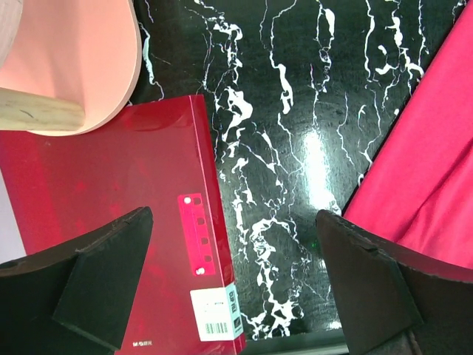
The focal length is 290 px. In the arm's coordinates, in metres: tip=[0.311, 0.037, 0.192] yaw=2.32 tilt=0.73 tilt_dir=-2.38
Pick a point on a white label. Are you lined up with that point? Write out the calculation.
White label: at (216, 306)
Where the gripper would land if lowered vertically: (236, 175)
Error right in the image ~ -0.022 m
Error up in the image ~ -0.157 m
Image right, in the arm's axes = (cos(yaw), sin(yaw)) = (cos(2.32), sin(2.32)) = (-0.681, 0.732)
Image up, in the arm's axes = (-sin(yaw), cos(yaw)) = (-0.732, -0.681)
Move = error right * image right + error up * image up = -0.022 * (-0.681, 0.732) + (-0.157) * (-0.732, -0.681) = (0.130, 0.091) m
Target = tip + move = (0.311, 0.037) + (0.130, 0.091) = (0.441, 0.128) m
Distance to move = sqrt(0.130**2 + 0.091**2) = 0.159 m
Lined up (within 0.02 m)? 0.159 >= 0.02, so no
